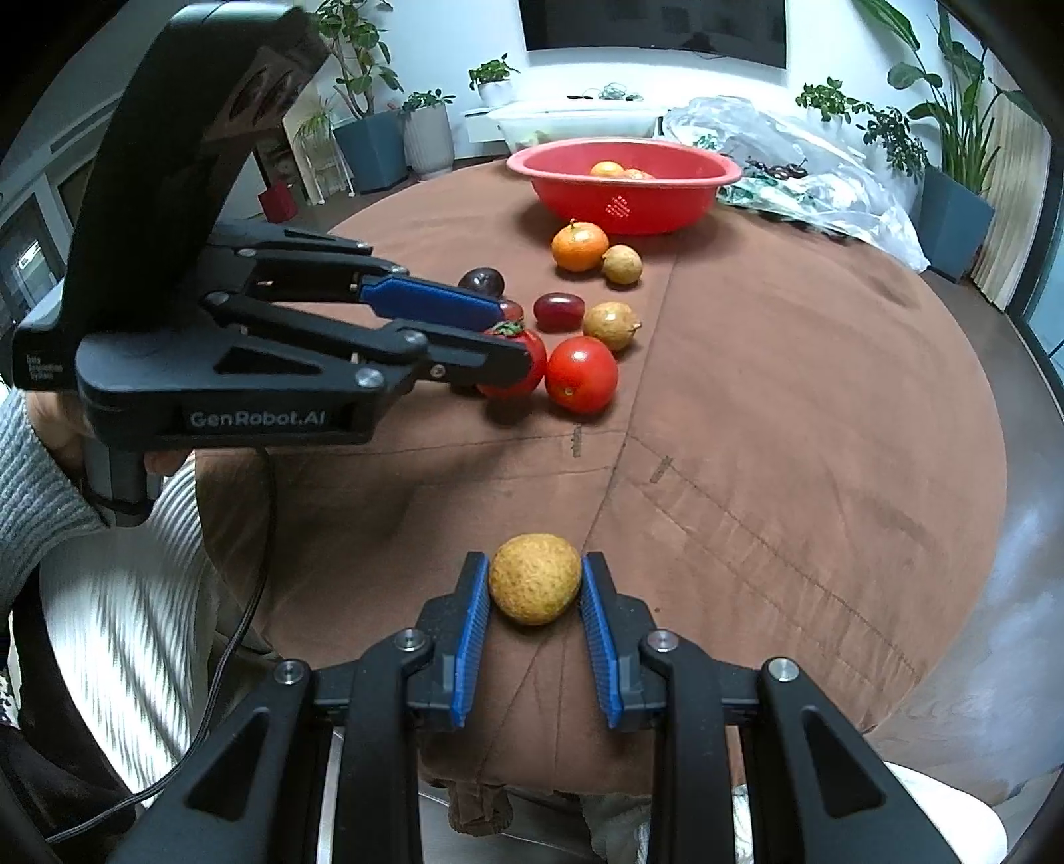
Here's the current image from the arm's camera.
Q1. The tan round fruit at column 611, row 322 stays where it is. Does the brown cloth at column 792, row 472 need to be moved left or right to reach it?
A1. left

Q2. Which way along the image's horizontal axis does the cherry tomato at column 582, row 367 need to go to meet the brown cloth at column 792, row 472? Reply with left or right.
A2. right

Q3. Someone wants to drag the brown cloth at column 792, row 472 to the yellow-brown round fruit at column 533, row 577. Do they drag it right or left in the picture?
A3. left

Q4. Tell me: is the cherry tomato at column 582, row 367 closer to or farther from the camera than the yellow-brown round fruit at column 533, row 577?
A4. farther

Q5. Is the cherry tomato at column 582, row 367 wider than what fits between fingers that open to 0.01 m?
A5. yes

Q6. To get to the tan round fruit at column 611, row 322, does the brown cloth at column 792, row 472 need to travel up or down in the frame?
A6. up

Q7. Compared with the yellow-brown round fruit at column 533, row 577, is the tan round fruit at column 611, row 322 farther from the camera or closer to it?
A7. farther

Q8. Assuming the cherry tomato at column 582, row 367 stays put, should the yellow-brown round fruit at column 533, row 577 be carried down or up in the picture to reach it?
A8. up

